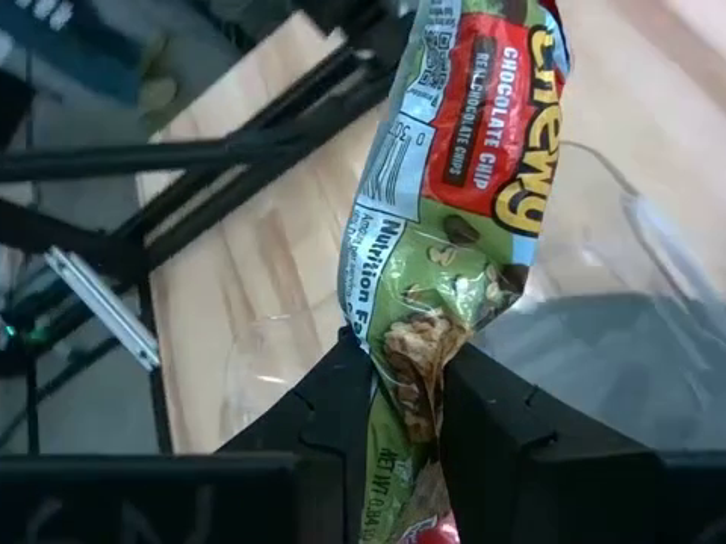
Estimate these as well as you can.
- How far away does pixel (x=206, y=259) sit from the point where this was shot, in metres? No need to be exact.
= 0.52
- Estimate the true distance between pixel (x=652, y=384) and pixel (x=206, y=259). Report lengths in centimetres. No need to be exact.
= 41
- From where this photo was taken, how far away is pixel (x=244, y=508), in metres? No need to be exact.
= 0.03
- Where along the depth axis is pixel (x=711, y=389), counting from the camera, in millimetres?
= 271
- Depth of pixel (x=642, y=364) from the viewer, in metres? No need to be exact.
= 0.29
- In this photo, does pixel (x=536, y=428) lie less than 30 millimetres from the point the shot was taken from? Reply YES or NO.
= NO.
